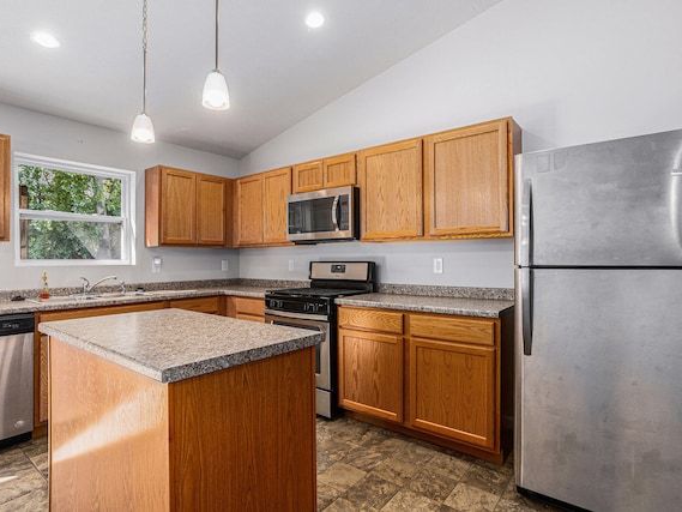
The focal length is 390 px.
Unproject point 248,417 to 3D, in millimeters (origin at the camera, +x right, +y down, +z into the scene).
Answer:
(-292, 515, 1254)

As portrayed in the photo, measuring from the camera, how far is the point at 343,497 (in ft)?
6.82

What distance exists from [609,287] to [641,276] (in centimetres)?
13

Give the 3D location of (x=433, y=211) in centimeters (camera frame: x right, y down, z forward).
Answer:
(68, -33, 284)

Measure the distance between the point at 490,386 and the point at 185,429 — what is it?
1.78 meters

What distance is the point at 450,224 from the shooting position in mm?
2766

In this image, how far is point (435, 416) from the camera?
2.51 meters

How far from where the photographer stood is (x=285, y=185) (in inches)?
154

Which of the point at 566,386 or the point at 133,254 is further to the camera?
the point at 133,254

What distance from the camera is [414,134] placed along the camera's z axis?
331 centimetres

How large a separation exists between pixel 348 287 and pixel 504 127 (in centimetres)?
186

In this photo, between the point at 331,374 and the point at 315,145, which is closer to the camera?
the point at 331,374

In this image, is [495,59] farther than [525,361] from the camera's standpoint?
Yes

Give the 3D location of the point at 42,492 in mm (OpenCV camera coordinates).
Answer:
(-1619, 1285, 2188)

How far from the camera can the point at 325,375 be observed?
10.1 ft

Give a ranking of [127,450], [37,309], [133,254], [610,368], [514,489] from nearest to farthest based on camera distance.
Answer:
1. [127,450]
2. [610,368]
3. [514,489]
4. [37,309]
5. [133,254]

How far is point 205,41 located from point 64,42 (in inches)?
34.8

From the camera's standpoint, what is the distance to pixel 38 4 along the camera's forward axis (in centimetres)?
234

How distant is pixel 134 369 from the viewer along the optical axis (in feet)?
3.73

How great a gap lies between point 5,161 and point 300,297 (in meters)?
2.39

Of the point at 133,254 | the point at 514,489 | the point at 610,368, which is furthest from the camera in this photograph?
the point at 133,254

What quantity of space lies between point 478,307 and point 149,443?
6.26 ft

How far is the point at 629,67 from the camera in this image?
2.37 metres
